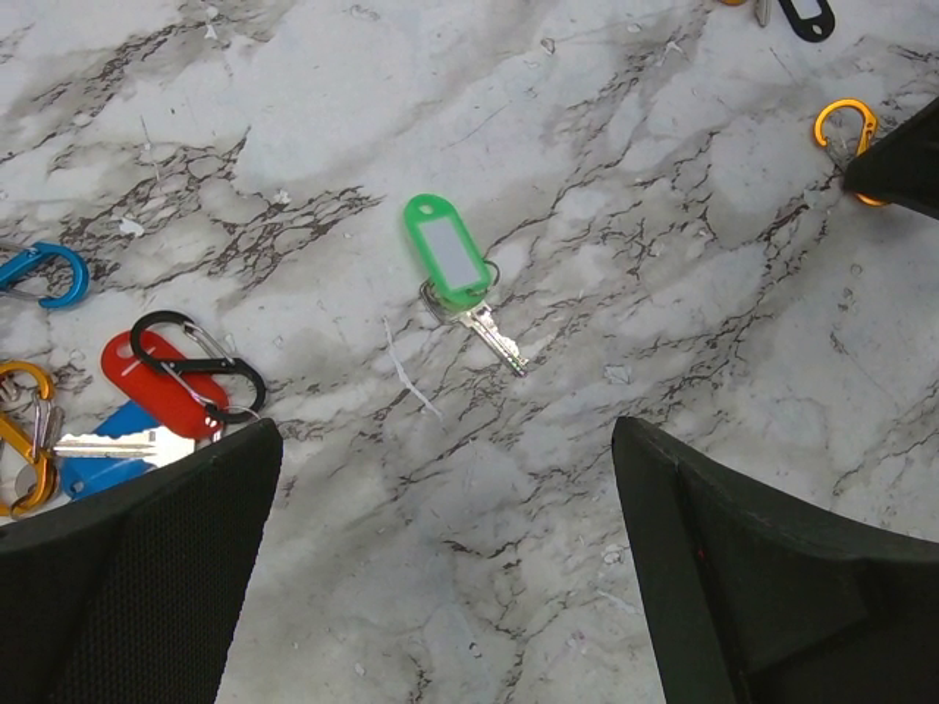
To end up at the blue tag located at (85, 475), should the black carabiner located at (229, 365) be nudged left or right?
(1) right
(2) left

2

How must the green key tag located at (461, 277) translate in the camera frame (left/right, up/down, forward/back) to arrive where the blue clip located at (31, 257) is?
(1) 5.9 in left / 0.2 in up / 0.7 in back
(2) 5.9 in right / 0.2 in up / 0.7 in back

1

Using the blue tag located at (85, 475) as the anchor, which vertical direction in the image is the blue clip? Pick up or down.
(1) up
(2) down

1

